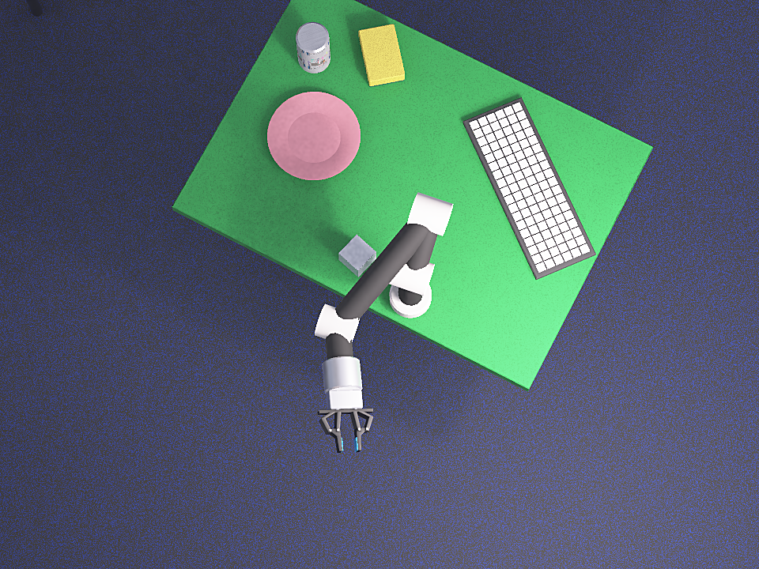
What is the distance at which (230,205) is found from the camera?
379.8 cm

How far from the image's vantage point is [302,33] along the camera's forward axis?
3759mm

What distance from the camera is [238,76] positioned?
4632 mm

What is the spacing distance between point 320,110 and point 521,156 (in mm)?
417

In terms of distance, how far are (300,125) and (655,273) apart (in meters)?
1.099

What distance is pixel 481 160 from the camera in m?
3.809

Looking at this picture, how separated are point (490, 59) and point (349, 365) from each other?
1.369 m

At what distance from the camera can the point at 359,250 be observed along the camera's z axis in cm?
372.1

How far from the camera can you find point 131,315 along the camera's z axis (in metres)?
4.484

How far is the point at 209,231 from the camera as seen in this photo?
4.535 m

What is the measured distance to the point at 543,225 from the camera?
3.771m

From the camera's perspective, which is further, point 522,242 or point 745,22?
point 745,22

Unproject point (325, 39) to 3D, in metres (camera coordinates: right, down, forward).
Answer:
(-0.107, -0.486, 3.756)

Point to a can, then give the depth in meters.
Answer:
[313,47], 3.752 meters

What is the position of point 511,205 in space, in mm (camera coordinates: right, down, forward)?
(264, -158, 3782)

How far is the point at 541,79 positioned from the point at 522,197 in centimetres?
91.3

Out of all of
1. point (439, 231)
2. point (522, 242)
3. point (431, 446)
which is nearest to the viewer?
point (439, 231)

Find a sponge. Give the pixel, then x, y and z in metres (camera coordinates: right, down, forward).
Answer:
[381, 55], at (0.004, -0.463, 3.841)

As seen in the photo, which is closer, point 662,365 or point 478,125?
point 478,125
